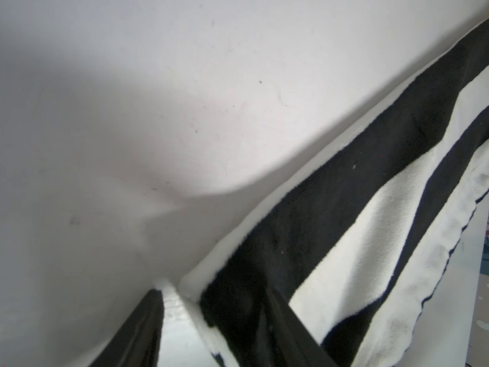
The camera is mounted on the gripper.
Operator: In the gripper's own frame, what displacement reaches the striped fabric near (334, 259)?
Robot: Right by 8.8 centimetres, then down by 3.0 centimetres, then forward by 5.0 centimetres.
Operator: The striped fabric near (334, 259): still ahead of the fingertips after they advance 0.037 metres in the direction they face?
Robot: Yes.
